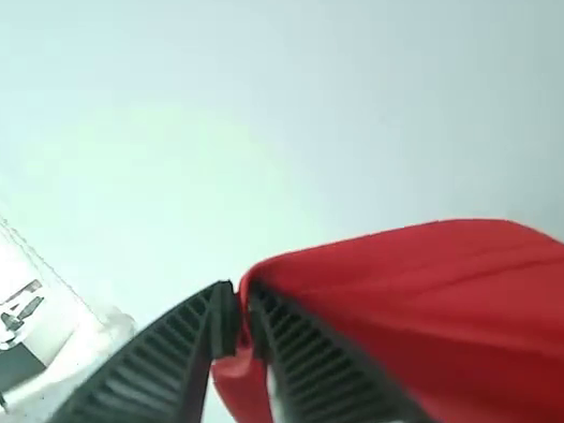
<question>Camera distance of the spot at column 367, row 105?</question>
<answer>19 inches</answer>
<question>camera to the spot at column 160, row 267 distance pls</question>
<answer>22 inches</answer>
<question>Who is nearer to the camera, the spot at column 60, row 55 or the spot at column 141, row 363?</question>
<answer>The spot at column 141, row 363</answer>
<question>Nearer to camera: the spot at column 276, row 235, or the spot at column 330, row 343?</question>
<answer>The spot at column 330, row 343</answer>
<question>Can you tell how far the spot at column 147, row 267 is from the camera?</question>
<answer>22 inches</answer>
